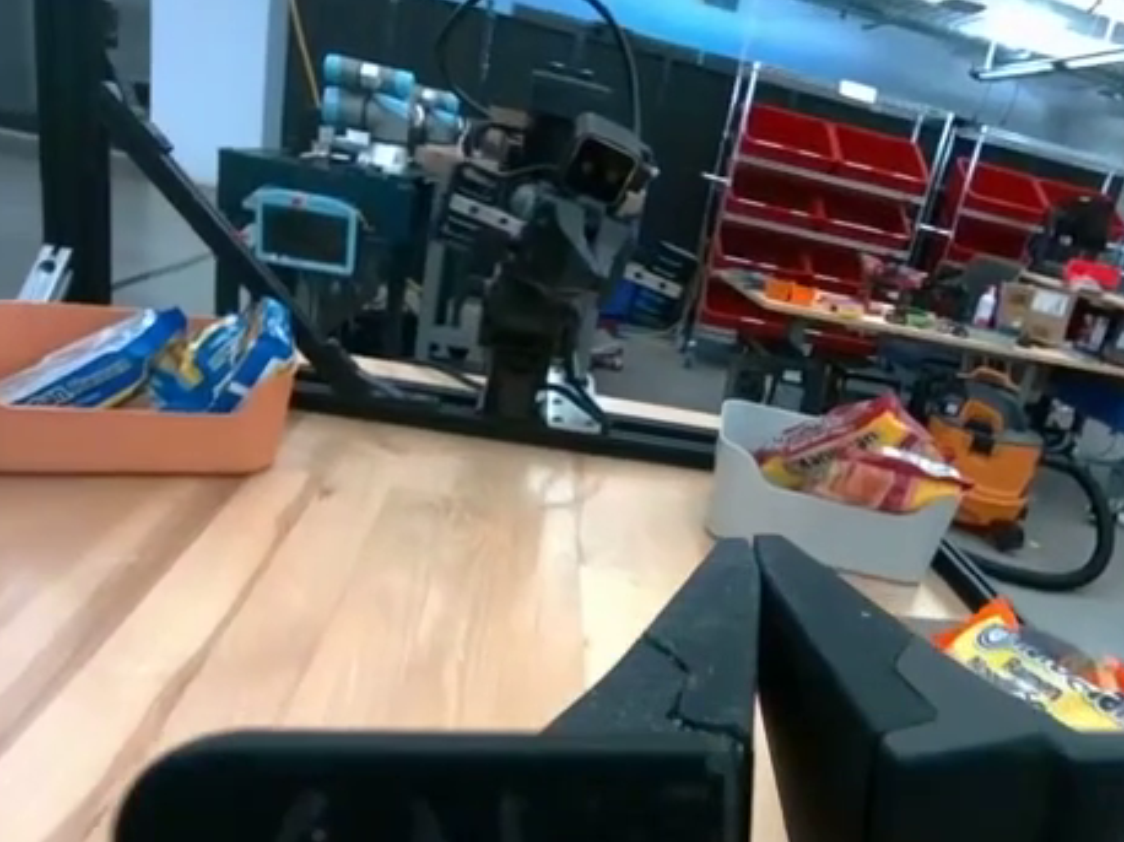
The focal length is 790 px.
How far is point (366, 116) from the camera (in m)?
2.565
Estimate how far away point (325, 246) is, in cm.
253.3
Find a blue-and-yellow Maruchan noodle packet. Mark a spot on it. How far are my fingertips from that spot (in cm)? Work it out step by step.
Where the fingertips would meet: pixel (743, 568), depth ≈ 10.9 cm
Blue-and-yellow Maruchan noodle packet: pixel (89, 376), depth ≈ 49.8 cm
Forward = object depth − fingertip depth = 49.8 − 10.9 = 38.9 cm
Right of the fingertips ≈ -37.7 cm
Down from the fingertips ≈ -5.5 cm
Straight-line distance = √(forward² + right² + down²) = √(38.9² + (-37.7)² + (-5.5)²) = 54.4 cm
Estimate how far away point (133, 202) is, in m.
4.814
